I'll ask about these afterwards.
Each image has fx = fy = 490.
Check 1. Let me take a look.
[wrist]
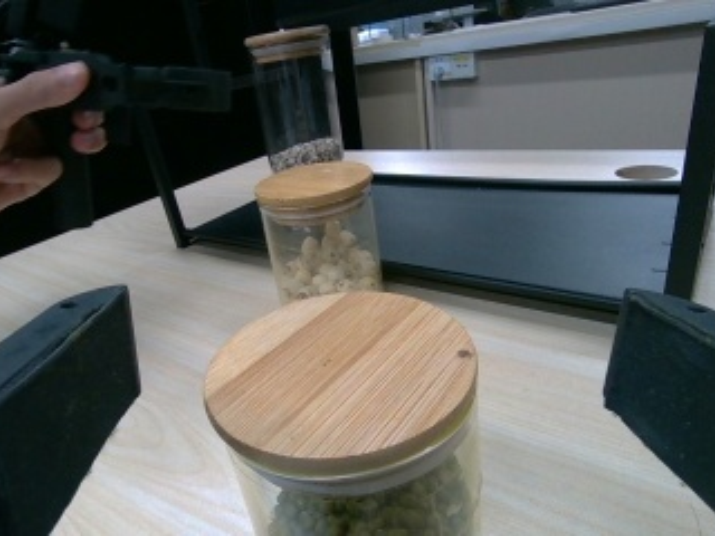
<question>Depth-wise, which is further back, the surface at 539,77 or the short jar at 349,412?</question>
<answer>the surface at 539,77</answer>
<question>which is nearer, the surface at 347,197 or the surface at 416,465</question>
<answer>the surface at 416,465</answer>
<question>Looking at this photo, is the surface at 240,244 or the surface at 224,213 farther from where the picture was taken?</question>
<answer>the surface at 224,213</answer>
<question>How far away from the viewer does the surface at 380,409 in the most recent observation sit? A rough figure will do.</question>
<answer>around 5 in</answer>
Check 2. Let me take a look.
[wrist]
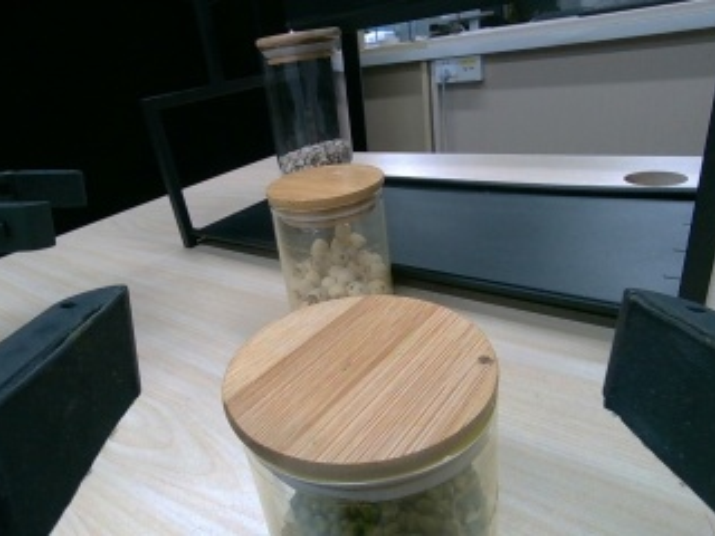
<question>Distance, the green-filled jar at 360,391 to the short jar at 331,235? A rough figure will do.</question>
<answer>around 7 in</answer>
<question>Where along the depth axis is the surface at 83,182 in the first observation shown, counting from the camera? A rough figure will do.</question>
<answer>around 13 in</answer>
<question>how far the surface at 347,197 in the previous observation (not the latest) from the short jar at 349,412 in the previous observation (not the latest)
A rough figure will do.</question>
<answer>around 7 in</answer>
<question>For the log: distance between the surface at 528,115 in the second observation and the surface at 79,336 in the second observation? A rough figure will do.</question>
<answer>around 88 in</answer>
